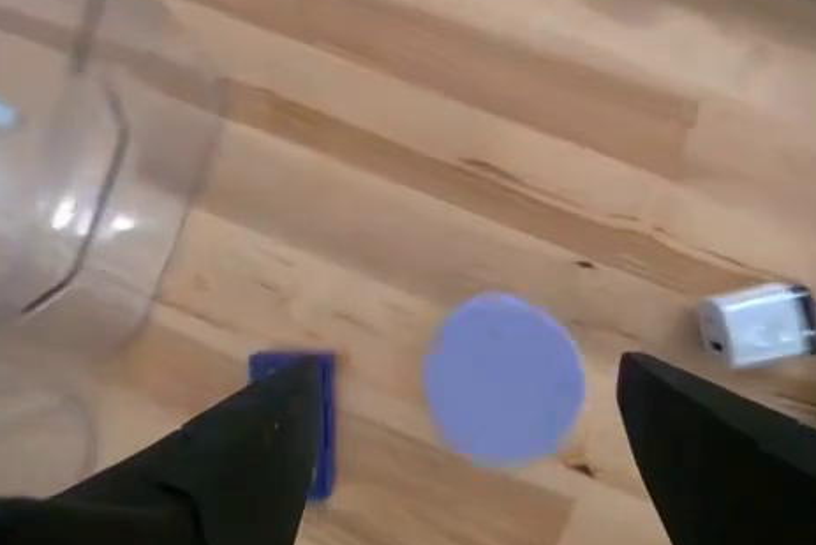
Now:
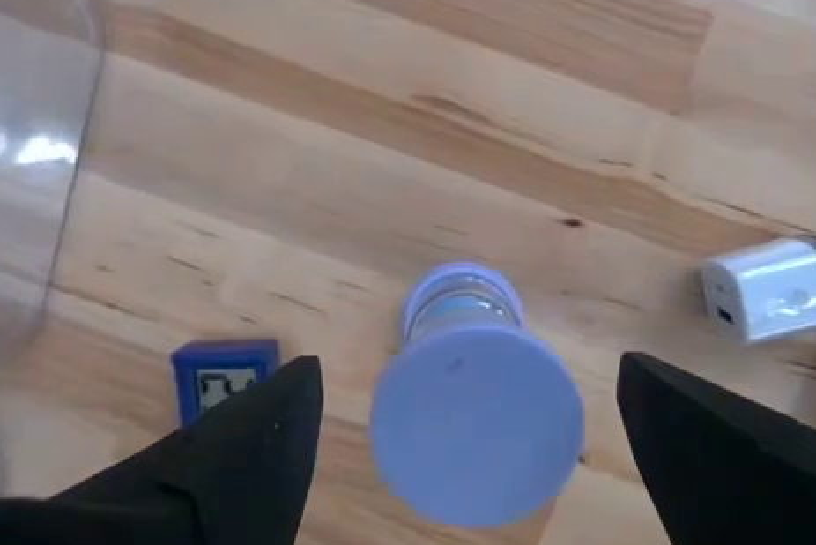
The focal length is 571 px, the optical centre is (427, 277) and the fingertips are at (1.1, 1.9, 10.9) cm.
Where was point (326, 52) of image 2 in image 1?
[394, 123]
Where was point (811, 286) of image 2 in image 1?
[789, 322]
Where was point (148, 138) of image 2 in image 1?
[248, 185]
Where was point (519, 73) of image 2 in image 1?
[544, 144]
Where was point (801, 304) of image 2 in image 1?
[780, 336]
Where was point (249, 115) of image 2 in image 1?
[329, 170]
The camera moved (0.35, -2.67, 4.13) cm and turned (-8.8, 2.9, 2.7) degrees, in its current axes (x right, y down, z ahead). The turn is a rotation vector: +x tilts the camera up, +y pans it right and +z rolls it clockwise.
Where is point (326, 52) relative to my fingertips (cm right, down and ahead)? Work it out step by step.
Same point in image 1: (394, 123)
Lens distortion: small
With the camera's turn undone = (394, 123) rotated by (8.8, -2.9, -2.7) degrees = (352, 26)
Disparity in x = 352 − 326 = 26 px
Pixels from centre = 352 − 427 = -75 px
Depth = (focal length × move right − pixels from centre × move ahead) ÷ disparity = (571 × 0.35 − (-75) × 4.13) ÷ 26 = (199.85 − (-309.75)) ÷ 26 = 509.6 ÷ 26 = 19.6 cm
Right of the camera = (x − centre x) × depth ÷ focal length = (326 − 427) × 19.6 ÷ 571 = -3.5 cm
Down from the camera = (y − centre y) × depth ÷ focal length = (52 − 277) × 19.6 ÷ 571 = -7.7 cm
From the fingertips = (right, down, depth) − fingertips = (-3.5, -7.7, 19.6) − (1.1, 1.9, 10.9) = (-4.6, -9.6, 8.7) cm
Would the fingertips close on that exact spot? no
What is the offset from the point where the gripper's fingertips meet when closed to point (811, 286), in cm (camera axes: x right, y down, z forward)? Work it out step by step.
Same point in image 1: (789, 322)
Lens distortion: small
With the camera's turn undone = (789, 322) rotated by (8.8, -2.9, -2.7) degrees = (750, 218)
Disparity in y = 218 − 286 = -68 px
Pixels from centre = 218 − 277 = -59 px
Depth = (focal length × move down − pixels from centre × move ahead) ÷ disparity = (571 × (-2.67) − (-59) × 4.13) ÷ (-68) = (-1524.57 − (-243.67)) ÷ (-68) = -1280.9 ÷ (-68) = 18.8 cm
Right of the camera ≈ 12.8 cm
Down from the camera ≈ 0.3 cm
From the fingertips = (right, down, depth) − fingertips = (12.8, 0.3, 18.8) − (1.1, 1.9, 10.9) = (11.7, -1.6, 7.9) cm
Would the fingertips close on that exact spot? no
